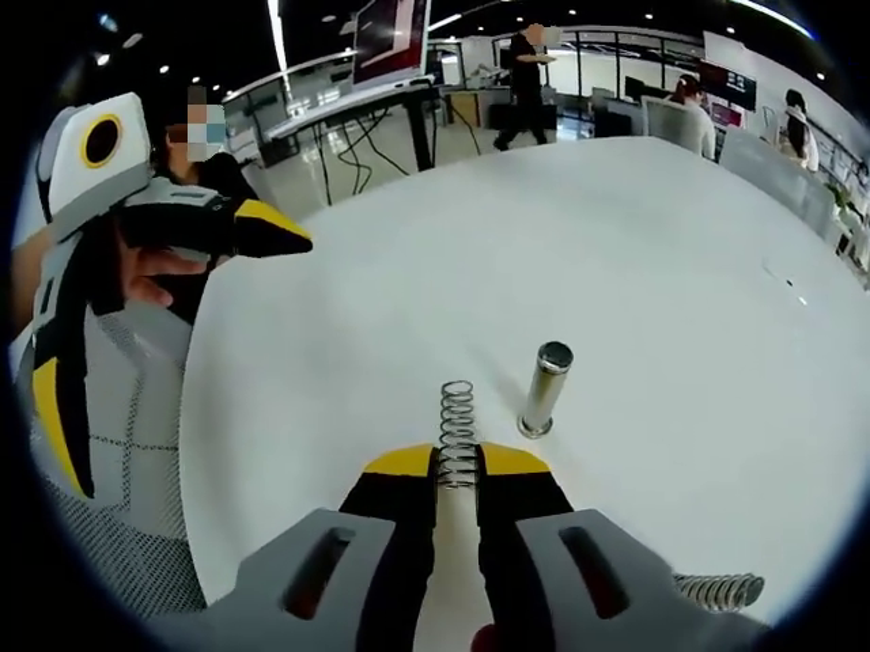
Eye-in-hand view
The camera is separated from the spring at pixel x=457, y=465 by 0.112 meters.
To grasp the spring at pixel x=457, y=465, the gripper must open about 0.016 meters.
